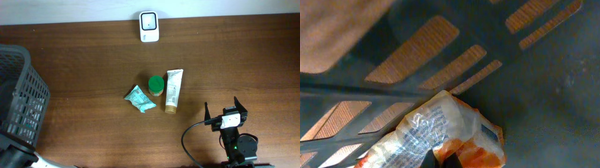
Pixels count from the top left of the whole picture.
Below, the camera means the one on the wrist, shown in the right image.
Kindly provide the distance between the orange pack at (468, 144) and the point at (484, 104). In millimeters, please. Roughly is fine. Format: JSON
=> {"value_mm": 32}
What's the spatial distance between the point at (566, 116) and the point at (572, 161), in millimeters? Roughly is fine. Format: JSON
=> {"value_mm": 21}
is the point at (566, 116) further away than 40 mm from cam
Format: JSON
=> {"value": true}
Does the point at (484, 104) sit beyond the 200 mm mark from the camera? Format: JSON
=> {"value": false}
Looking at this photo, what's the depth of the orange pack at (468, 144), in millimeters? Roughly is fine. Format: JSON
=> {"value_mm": 89}
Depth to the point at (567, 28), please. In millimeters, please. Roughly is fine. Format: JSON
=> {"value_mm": 98}
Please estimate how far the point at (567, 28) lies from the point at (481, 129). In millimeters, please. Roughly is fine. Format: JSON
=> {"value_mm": 63}
